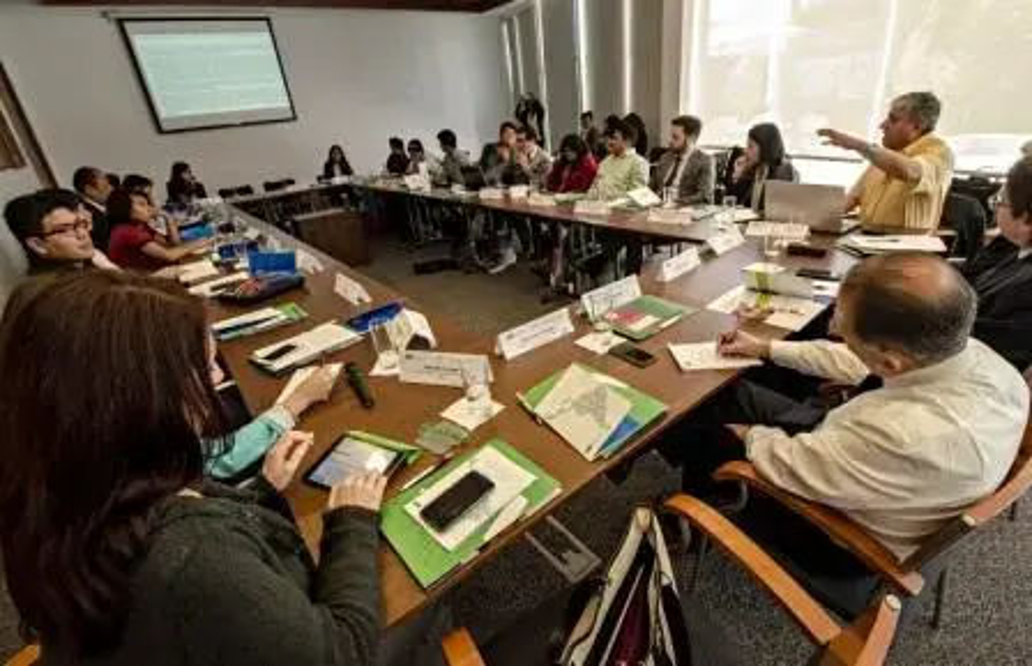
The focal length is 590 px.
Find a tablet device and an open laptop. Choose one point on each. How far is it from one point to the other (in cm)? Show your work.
Tablet device: pixel (353, 462), depth ≈ 115.7 cm
Open laptop: pixel (807, 206), depth ≈ 233.2 cm
Offset in the image plane ≈ 166.0 cm
Depth offset = 233.2 - 115.7 = 117.5 cm
Straight-line distance = sqrt(offset in the image plane^2 + depth offset^2) = sqrt(166.0^2 + 117.5^2) = 203.4 cm
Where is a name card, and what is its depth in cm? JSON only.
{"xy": [443, 369], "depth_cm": 140.8}
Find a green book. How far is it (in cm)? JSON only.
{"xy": [425, 542], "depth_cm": 98.4}
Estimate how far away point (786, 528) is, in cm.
121.7
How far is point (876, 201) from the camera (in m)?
2.31
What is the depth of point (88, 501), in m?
0.68
